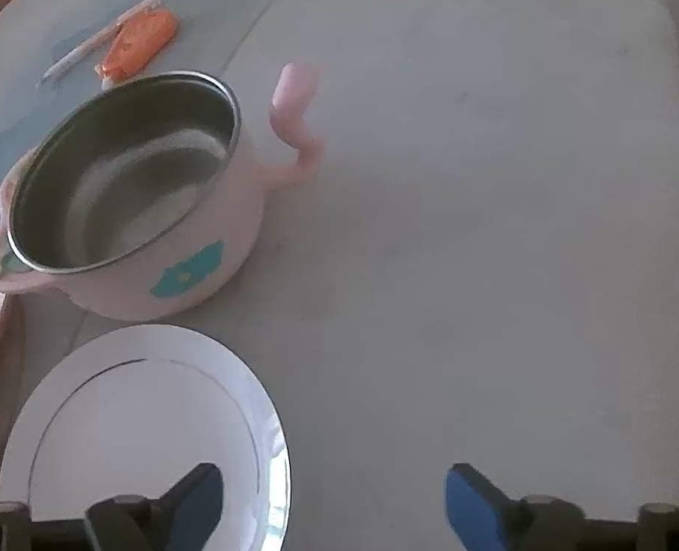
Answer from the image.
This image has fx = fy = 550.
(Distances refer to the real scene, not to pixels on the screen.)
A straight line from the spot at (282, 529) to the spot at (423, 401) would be 79 millimeters long.
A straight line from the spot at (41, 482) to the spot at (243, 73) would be 290 millimeters long.
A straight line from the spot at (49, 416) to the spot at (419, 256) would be 208 millimeters long.
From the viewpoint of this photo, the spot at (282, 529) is 198 millimeters away.
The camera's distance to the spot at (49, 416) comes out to 255 millimeters.
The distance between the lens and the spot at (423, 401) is 225 millimeters.
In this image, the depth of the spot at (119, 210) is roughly 280 millimeters.
